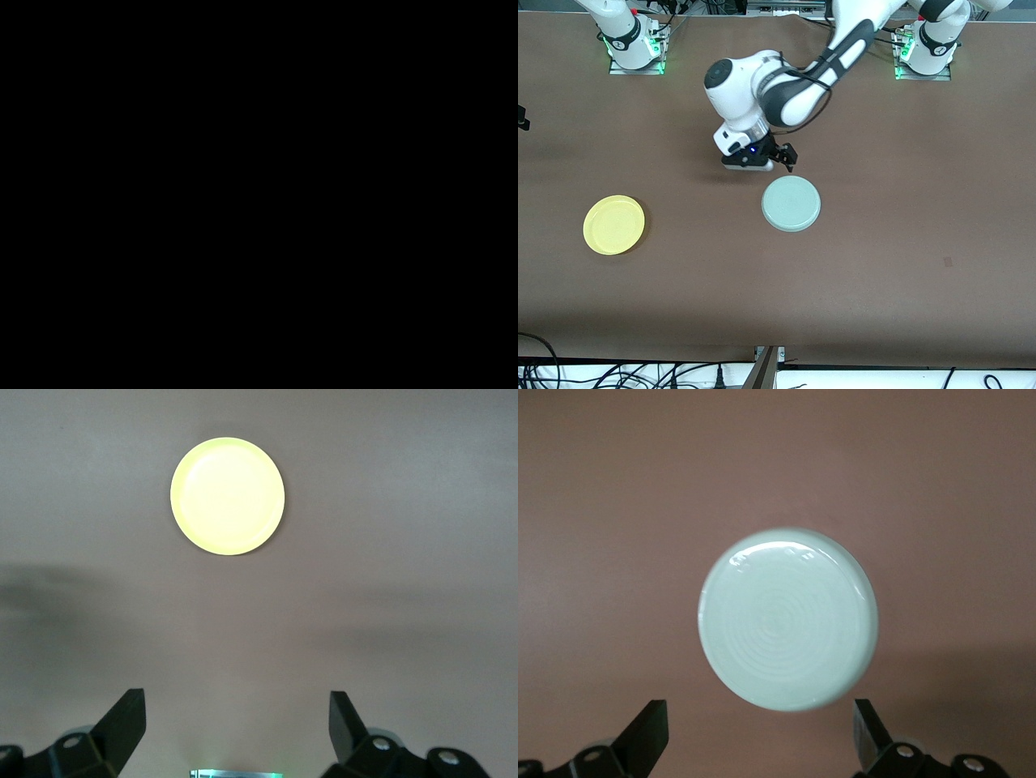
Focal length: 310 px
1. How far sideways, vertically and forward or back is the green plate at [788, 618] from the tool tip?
Right by 18 mm, up by 22 mm, forward by 133 mm.
